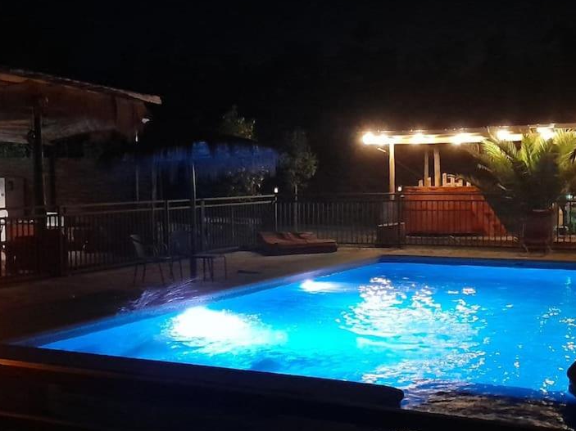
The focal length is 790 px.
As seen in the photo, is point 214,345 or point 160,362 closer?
point 160,362

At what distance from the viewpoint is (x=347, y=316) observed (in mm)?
10356

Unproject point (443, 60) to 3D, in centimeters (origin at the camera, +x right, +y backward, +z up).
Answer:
(658, -3371, 658)

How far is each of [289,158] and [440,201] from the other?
6.24 metres

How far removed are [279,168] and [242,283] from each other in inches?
480

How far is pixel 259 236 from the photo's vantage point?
51.8 feet

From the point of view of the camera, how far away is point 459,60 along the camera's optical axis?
33.8 m

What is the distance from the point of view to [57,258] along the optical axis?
11530 mm

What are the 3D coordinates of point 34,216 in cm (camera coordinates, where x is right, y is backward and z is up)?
(-359, -1113, -1)

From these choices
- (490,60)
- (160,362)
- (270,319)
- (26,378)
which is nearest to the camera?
(26,378)

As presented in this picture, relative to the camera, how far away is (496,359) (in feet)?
26.5

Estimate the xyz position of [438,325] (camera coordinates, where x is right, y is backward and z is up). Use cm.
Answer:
(183, -970, -134)

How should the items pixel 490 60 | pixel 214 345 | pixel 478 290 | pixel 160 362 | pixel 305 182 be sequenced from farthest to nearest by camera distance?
pixel 490 60, pixel 305 182, pixel 478 290, pixel 214 345, pixel 160 362

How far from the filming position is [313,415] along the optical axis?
226 cm

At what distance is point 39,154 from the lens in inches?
456

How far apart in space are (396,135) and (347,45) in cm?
1667

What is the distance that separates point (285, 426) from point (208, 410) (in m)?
2.12

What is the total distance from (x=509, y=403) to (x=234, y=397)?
132 inches

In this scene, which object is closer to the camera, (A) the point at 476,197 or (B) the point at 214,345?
(B) the point at 214,345

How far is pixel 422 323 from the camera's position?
9780 mm

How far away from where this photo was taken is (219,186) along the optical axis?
804 inches

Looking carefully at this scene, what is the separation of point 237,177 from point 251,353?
1136 cm

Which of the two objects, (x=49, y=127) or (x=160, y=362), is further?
(x=49, y=127)
